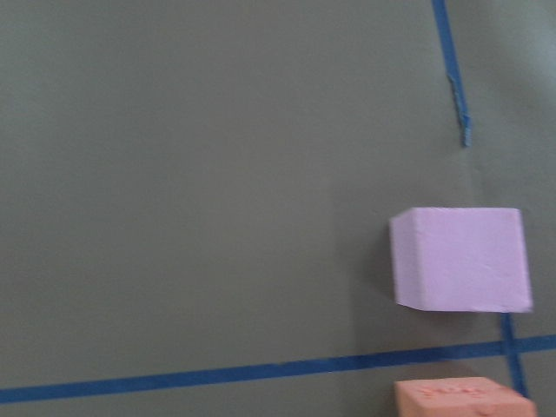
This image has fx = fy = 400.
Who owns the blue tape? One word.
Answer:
Unknown
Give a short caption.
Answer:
Two blocks near blue lines
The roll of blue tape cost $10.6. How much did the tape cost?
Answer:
$10.6
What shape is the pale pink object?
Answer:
Roughly a cube
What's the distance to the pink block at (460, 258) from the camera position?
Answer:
It's 24.6 cm away.
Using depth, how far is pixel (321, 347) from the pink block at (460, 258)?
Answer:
Close to 11.6 cm.
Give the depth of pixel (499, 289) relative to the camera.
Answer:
Roughly 24.3 cm from the viewpoint.
